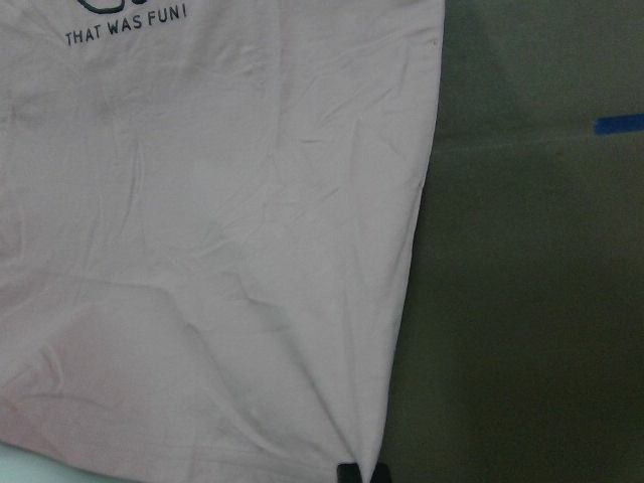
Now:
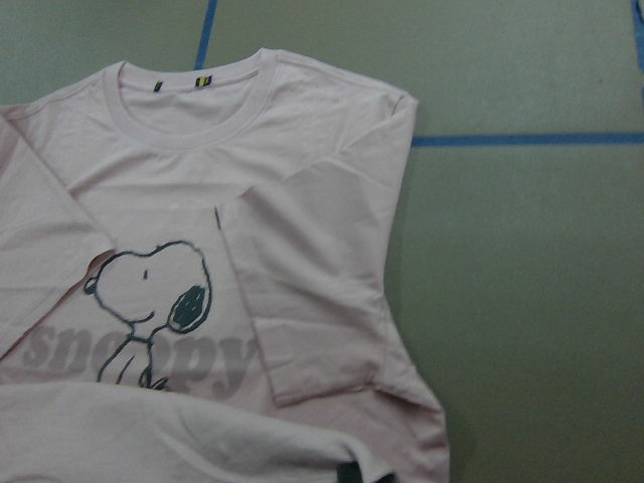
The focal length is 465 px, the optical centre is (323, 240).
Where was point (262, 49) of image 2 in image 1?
out of view
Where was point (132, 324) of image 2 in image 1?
out of view
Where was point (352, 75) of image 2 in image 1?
out of view
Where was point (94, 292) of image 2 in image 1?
out of view
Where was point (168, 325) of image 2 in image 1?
out of view
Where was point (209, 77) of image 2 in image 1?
out of view
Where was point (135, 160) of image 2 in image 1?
out of view
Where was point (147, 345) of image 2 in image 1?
out of view
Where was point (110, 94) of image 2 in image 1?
out of view
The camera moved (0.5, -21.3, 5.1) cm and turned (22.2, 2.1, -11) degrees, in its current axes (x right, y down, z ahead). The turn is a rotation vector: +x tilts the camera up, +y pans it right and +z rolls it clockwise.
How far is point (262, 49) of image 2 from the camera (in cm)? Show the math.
Match in image 1: out of view, so can't triangulate
Estimated depth ≈ 45.8 cm
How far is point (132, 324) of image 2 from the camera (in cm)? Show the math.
Match in image 1: out of view, so can't triangulate
Estimated depth ≈ 38.5 cm
